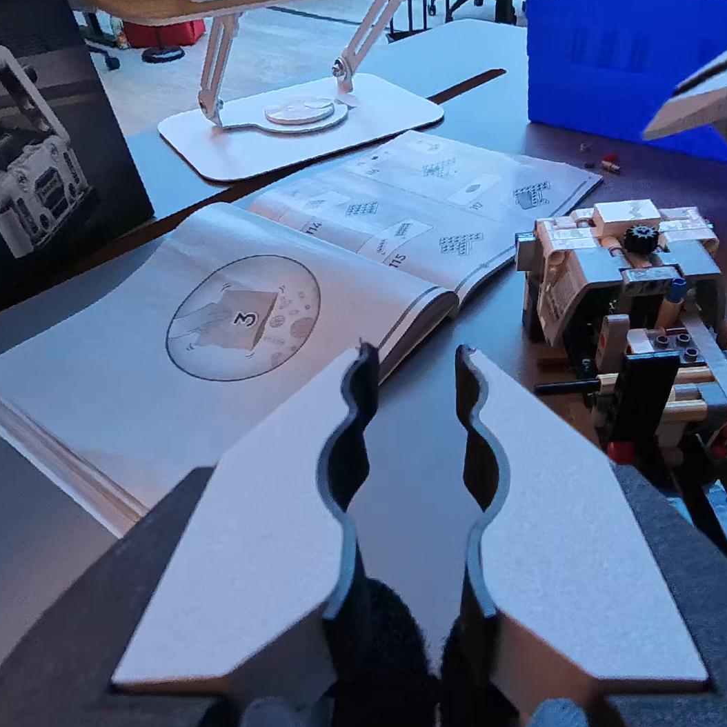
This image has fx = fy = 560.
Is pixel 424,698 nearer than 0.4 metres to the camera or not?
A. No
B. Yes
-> B. Yes
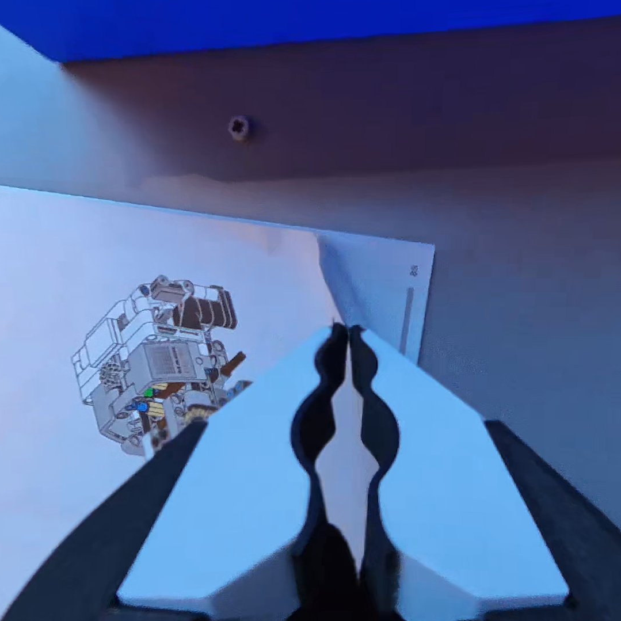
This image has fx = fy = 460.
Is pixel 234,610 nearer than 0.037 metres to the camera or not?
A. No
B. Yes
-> A. No
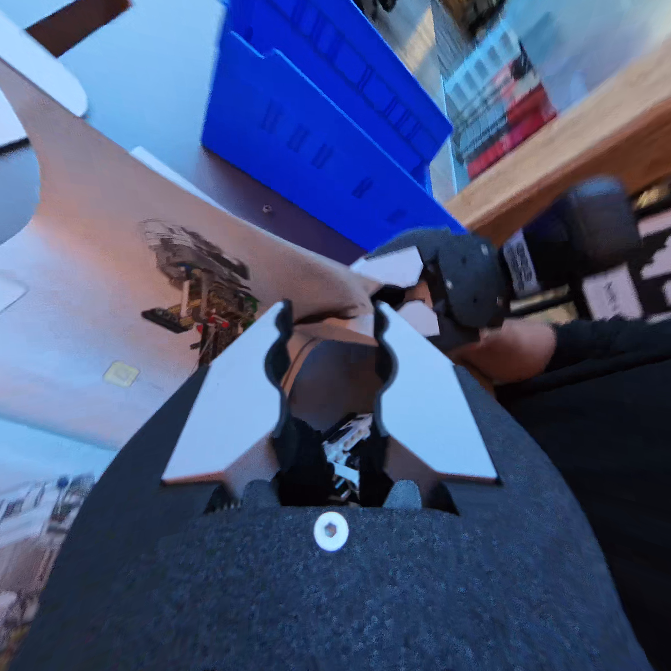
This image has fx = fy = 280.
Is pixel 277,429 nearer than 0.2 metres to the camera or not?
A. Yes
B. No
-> A. Yes
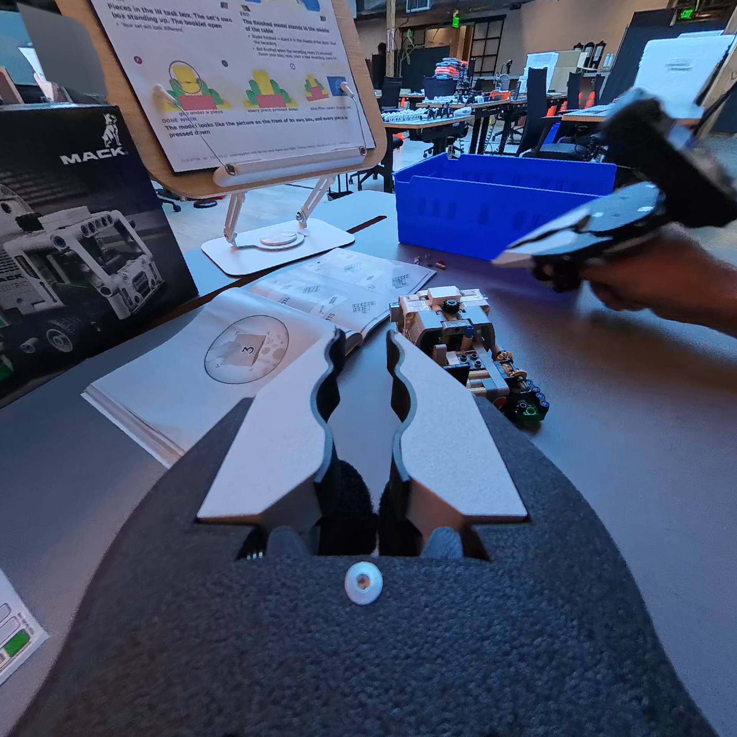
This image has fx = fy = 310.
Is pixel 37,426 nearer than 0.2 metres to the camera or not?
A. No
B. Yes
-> A. No
